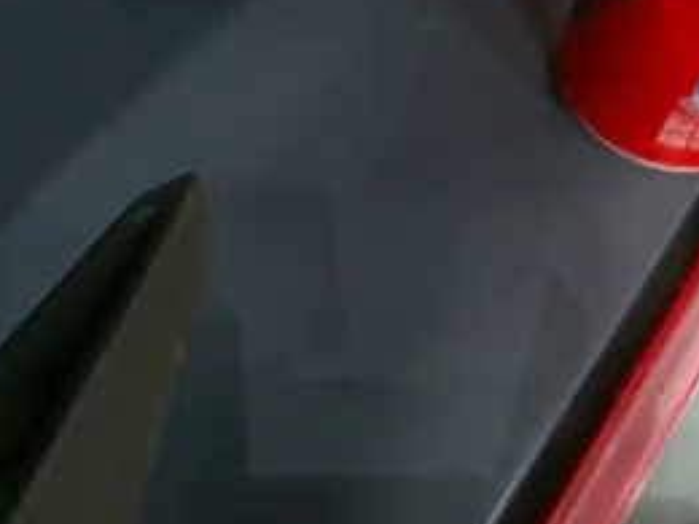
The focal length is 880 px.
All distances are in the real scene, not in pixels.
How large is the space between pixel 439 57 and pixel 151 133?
0.079 meters

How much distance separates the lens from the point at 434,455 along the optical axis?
199 millimetres

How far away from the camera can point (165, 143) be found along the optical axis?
0.234 meters

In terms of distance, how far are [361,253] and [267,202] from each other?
1.07 inches

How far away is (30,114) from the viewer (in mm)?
238

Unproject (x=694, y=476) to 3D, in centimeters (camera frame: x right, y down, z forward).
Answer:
(47.0, 29.6, 115.0)

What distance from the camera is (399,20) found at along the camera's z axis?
0.822ft

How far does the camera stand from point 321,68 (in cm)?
24.3

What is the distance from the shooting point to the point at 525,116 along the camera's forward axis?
0.777ft

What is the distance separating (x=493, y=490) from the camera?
195 millimetres

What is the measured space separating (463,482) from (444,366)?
2.7cm

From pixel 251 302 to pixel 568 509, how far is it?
0.088 metres

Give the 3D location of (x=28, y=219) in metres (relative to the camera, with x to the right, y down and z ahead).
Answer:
(-0.076, -0.010, 0.225)

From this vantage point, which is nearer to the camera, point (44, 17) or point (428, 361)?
point (428, 361)

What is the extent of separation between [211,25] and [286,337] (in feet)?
0.308

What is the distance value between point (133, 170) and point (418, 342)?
8.4 cm

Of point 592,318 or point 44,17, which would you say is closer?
point 592,318

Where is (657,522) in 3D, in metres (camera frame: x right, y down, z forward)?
(0.407, 0.348, 1.125)

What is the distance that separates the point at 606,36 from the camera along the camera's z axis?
8.34 inches

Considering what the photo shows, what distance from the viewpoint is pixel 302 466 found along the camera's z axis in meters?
0.199
